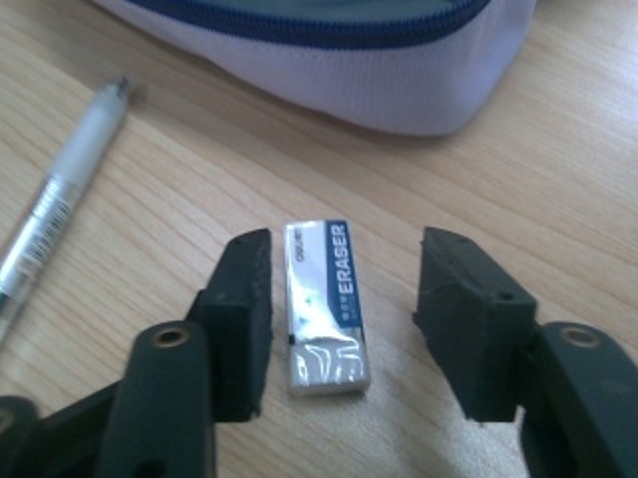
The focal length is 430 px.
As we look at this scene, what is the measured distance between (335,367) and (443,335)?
0.085ft

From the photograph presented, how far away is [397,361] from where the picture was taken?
10.7 cm

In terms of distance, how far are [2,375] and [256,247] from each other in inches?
2.90

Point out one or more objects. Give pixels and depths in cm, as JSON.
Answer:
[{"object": "pen", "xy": [16, 269], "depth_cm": 11.1}, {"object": "pencil case", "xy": [337, 68], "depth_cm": 11.7}, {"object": "eraser", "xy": [327, 303], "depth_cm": 10.3}]

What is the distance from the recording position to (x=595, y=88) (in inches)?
6.37

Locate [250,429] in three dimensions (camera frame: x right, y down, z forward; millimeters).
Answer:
(-16, 44, 98)

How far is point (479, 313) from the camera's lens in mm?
71

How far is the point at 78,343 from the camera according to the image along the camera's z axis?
0.109 m

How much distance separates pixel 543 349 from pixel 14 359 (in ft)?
0.391

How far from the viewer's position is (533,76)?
0.544ft

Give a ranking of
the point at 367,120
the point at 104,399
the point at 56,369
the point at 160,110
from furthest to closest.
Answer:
the point at 160,110, the point at 367,120, the point at 56,369, the point at 104,399

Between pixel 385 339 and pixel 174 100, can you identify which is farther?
pixel 174 100

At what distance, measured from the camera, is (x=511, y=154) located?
0.144 meters

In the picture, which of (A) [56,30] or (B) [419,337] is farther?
(A) [56,30]

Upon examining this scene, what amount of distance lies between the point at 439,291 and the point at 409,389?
32 millimetres

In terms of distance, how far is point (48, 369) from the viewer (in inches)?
4.16

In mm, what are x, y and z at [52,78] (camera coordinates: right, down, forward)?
(-105, -63, 167)

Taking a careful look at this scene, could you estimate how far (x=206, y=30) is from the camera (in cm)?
12.3
